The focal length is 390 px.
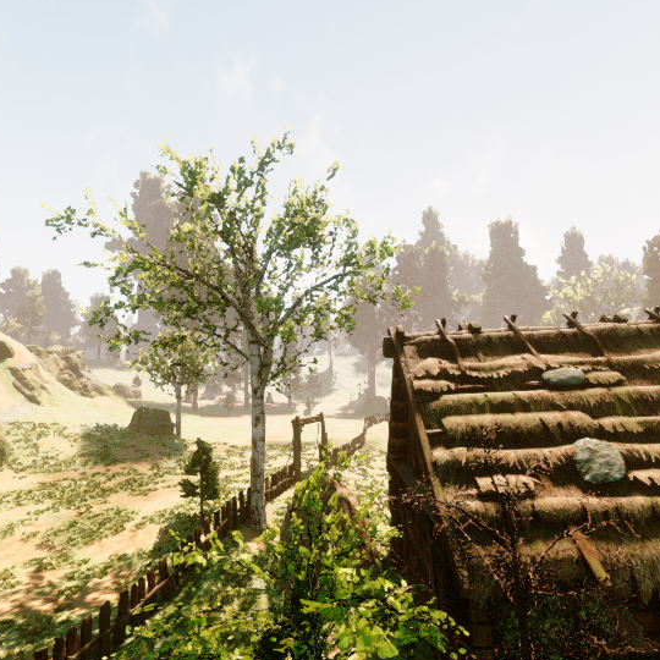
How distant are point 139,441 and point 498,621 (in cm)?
3266

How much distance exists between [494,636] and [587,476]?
3273mm

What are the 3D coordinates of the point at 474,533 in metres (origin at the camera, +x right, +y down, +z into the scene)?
(2.52, 3.57, 6.99)

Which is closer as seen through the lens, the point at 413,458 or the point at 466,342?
the point at 466,342

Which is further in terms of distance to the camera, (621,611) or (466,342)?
(466,342)

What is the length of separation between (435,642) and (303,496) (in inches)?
109

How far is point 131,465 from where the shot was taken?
27.8 meters

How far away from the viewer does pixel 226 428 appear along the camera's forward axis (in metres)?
49.0

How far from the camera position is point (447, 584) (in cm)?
689

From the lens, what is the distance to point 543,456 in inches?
315

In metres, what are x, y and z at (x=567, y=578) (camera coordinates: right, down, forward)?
(3.82, 4.02, 6.52)

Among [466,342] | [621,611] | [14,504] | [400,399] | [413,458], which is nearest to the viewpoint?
[621,611]

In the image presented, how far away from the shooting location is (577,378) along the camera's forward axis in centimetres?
954

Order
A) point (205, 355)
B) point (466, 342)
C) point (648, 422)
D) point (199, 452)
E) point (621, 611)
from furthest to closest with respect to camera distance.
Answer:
point (205, 355) → point (199, 452) → point (466, 342) → point (648, 422) → point (621, 611)

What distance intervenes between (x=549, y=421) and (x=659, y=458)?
1906 mm

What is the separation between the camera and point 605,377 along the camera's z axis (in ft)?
31.4

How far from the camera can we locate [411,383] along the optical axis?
9.94 meters

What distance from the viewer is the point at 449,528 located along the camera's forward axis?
6.97 meters

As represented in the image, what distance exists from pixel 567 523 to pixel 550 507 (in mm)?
325

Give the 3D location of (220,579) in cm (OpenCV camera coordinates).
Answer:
(-360, 818, 1275)

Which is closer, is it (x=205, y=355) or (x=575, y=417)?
(x=575, y=417)

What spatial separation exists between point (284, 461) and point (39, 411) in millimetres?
23206

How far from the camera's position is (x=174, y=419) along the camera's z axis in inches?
1851
